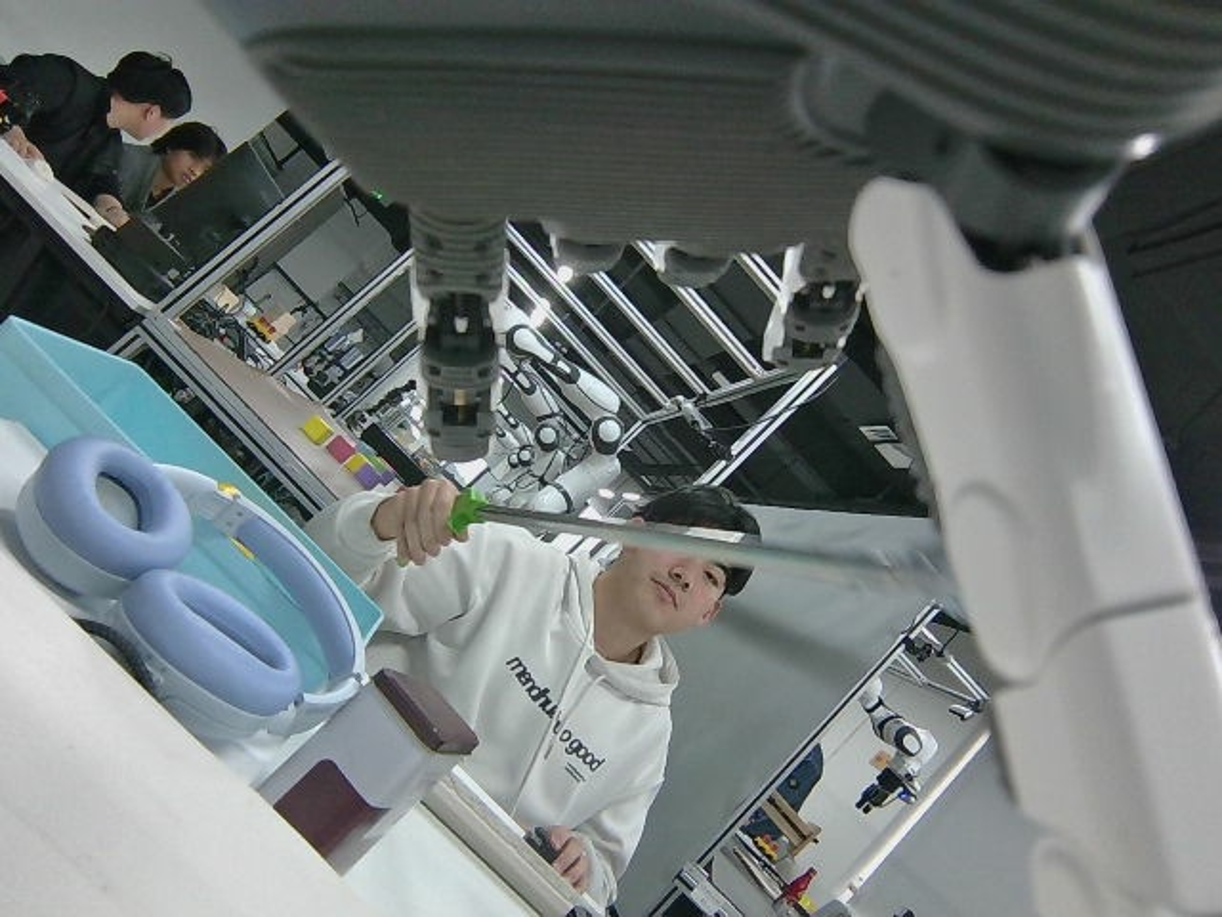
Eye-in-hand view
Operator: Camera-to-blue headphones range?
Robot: 41.8 centimeters
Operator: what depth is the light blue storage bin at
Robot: 55.1 centimeters
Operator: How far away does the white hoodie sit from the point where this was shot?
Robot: 120.2 centimeters
